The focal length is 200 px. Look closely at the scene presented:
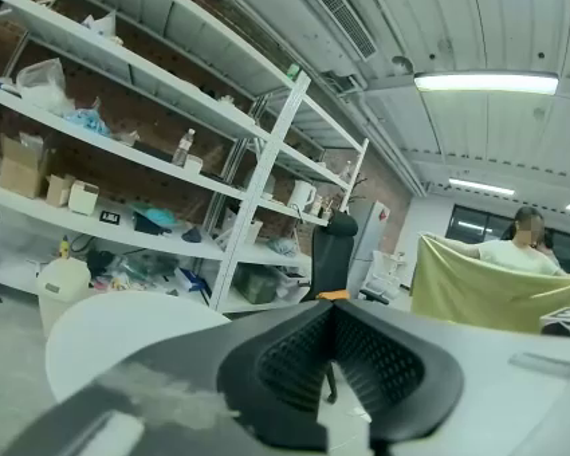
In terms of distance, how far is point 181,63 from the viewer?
118.1 centimetres

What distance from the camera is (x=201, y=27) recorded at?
82.4cm

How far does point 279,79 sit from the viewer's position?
1.088m

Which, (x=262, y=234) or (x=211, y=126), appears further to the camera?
(x=262, y=234)

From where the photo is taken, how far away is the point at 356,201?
2.401 meters

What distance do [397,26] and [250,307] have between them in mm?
2513

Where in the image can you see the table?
[146,317]

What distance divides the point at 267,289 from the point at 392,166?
10.025 feet

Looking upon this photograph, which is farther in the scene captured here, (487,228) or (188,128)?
(487,228)

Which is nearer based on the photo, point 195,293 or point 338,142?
point 195,293

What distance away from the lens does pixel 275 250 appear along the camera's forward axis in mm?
1738

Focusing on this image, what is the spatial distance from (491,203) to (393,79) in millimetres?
4161

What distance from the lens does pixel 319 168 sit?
60.51 inches

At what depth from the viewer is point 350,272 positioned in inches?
94.51

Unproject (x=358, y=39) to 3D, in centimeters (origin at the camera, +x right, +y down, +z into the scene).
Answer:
(54.5, -153.8, 115.0)

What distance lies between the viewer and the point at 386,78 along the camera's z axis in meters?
1.643

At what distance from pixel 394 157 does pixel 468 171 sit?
63.40 inches

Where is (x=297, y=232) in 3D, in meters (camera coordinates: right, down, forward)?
(0.141, 0.058, 2.423)
